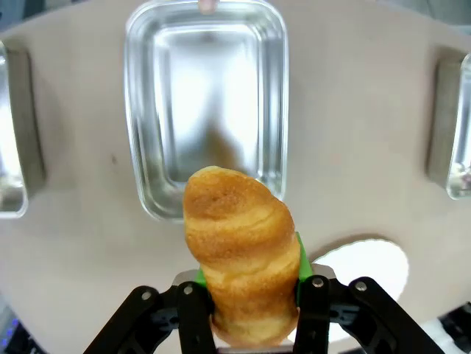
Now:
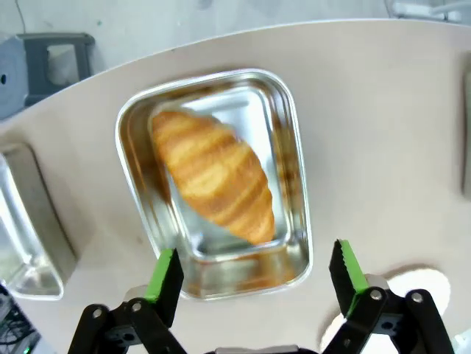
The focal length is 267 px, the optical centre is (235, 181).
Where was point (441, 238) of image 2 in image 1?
[402, 212]
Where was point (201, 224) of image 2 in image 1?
[179, 148]
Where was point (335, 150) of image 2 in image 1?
[314, 99]
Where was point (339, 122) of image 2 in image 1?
[321, 76]
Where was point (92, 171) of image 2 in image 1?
[84, 83]
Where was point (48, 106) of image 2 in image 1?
[57, 18]
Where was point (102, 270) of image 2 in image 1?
[69, 191]
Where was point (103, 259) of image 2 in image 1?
[72, 179]
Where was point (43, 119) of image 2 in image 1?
[48, 29]
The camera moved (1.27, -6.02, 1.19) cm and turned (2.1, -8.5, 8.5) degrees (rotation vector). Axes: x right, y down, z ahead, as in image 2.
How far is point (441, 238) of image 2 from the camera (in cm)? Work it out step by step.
Match in image 1: (402, 212)
Lens distortion: too large to triangulate
Estimated depth: about 27.5 cm
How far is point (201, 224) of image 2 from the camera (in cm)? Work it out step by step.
Match in image 1: (179, 148)
Lens distortion: small
Corrected for the turn = (179, 148) rotated by (-2.1, 8.5, -8.5) degrees = (216, 164)
Parallax in y = 164 - 224 = -60 px
Pixels from centre = 164 - 181 = -17 px
Depth = (focal length * move down - pixels from centre * move ahead) / parallax = (267 * (-6.02) - (-17) * 1.19) / (-60) = (-1607.34 - (-20.23)) / (-60) = -1587.11 / (-60) = 26.5 cm
